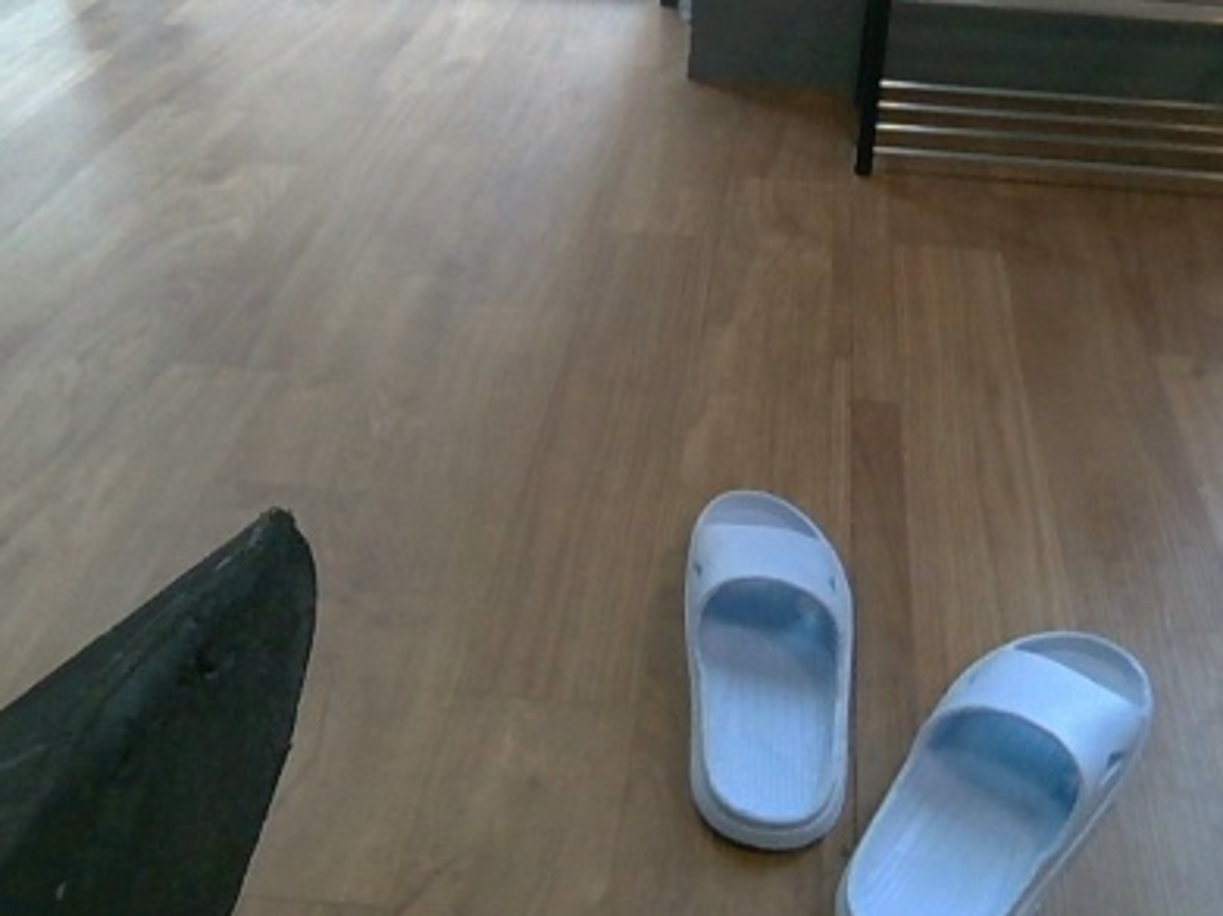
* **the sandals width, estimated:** 0.088 metres
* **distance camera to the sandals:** 0.673 metres
